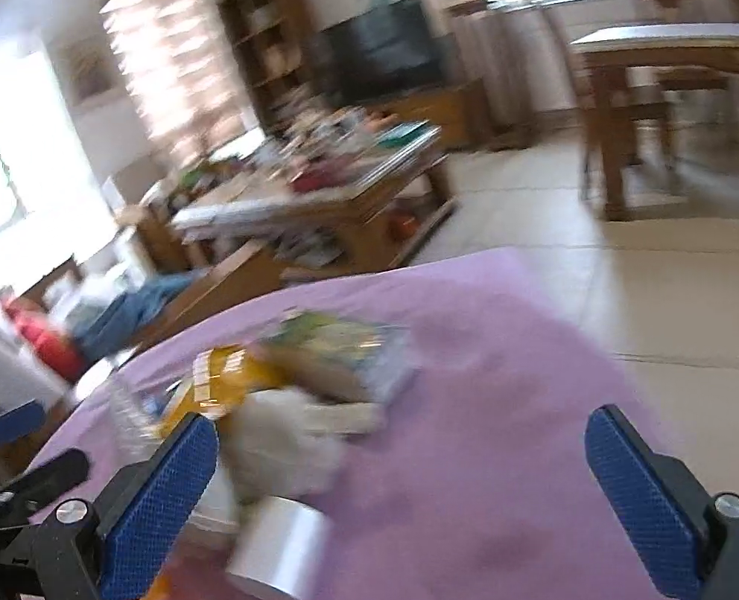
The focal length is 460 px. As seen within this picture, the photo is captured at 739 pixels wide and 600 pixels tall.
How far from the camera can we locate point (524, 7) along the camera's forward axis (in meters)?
2.573

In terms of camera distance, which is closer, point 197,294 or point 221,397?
point 221,397

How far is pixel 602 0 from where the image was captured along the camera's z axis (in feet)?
7.421

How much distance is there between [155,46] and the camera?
10.728 feet

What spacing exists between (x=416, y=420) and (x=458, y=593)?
0.122m

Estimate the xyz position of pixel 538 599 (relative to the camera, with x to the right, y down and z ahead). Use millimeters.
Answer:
(71, 132, 159)

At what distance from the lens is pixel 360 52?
3296 mm

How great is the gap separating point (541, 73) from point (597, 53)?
5.390 ft

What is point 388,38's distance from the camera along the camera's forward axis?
3084 mm

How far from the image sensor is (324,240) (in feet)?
7.138

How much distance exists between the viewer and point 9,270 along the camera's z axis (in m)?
2.578

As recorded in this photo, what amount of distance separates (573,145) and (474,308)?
271.0 centimetres

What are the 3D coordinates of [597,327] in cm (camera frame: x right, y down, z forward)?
(68.1, 8.8, 126.4)

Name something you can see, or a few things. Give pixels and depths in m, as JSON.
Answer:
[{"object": "silver can", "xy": [281, 557], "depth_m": 0.194}, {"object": "white crumpled wad", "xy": [292, 438], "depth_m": 0.246}]

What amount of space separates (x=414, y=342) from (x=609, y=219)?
174.5cm

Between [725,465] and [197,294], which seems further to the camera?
[197,294]

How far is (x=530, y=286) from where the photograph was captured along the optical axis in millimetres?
360

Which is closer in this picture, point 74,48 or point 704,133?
point 704,133
